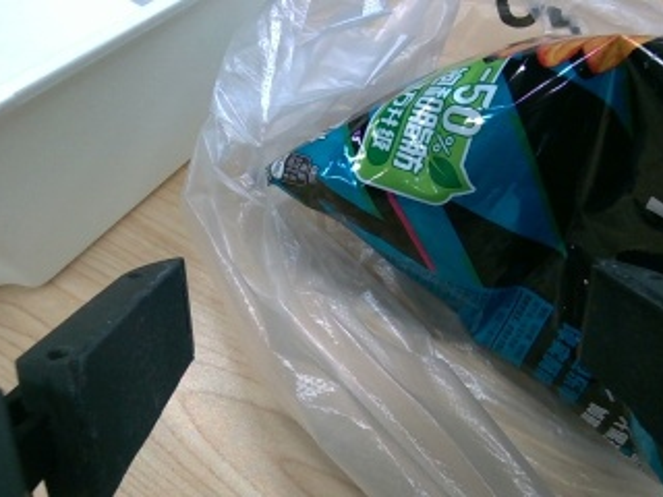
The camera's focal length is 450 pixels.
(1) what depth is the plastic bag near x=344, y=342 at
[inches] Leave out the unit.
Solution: 6.4
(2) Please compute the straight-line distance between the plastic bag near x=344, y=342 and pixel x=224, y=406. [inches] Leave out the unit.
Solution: 1.8
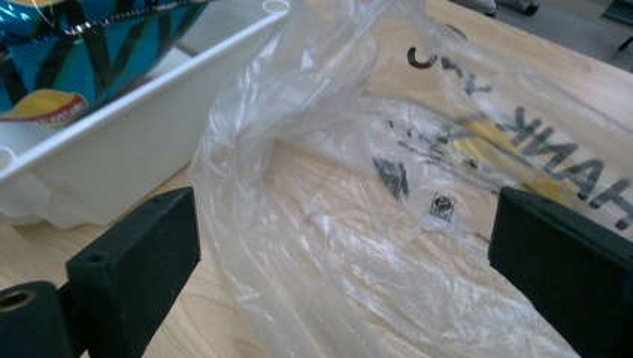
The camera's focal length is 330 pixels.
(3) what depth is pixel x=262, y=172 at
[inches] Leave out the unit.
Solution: 8.3
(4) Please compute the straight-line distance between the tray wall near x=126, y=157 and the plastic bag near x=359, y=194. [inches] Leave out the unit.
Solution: 5.6
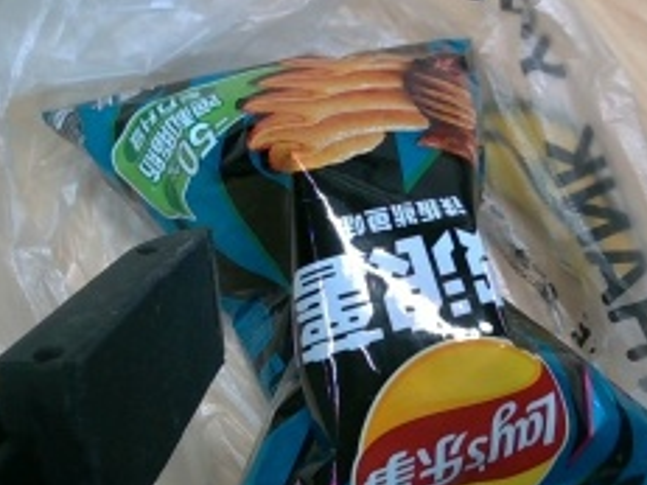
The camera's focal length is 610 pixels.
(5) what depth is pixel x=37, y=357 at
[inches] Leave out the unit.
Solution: 2.6
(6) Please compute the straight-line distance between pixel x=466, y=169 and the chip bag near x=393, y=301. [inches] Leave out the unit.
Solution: 1.9
